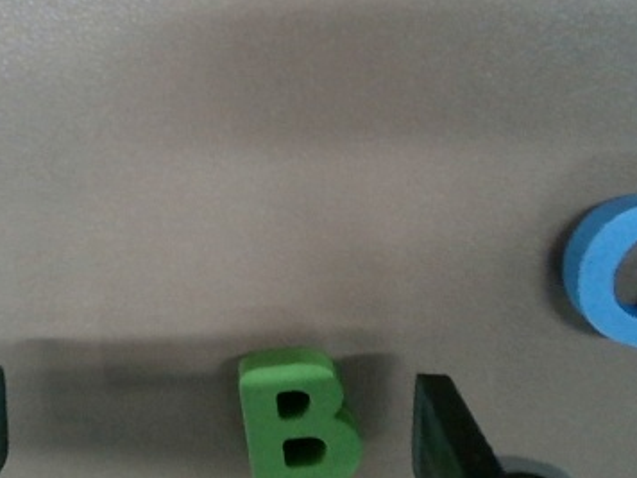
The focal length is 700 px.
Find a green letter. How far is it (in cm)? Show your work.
Position in the image: (303, 435)
Opposite edges: (246, 427), (348, 410)
Span in pixels = √((348 - 246)² + (427 - 410)²) = 103 px
Physical span ≈ 2.4 cm
Distance = focal length · physical span / span in pixels = 700 · 2.4 / 103 = 16.3 cm
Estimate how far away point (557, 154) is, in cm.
14.9
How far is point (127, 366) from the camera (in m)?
0.16
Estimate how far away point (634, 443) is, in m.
0.16
